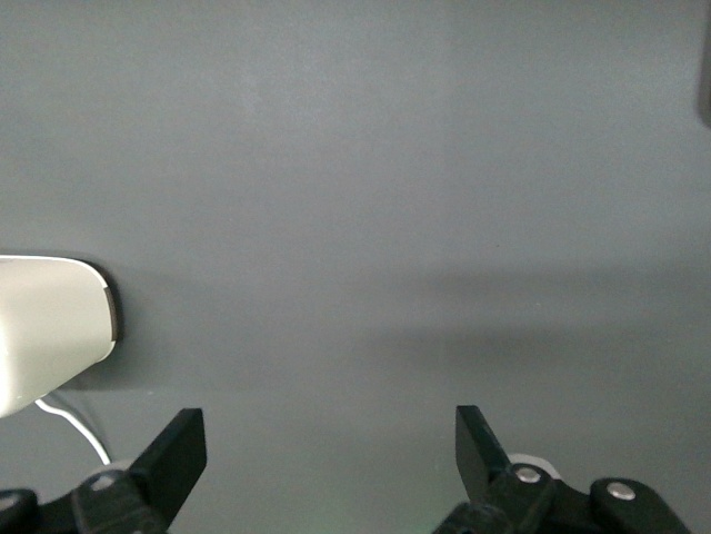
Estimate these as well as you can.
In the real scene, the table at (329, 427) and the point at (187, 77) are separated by four hundred fifty-two millimetres, point to point.
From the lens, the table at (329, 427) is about five hundred sixty-one millimetres away.
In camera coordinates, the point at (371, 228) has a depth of four hundred ninety-three millimetres.
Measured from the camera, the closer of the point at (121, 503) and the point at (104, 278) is the point at (121, 503).
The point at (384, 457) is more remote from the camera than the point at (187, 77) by ninety-five millimetres.
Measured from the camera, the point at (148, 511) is ninety millimetres away.
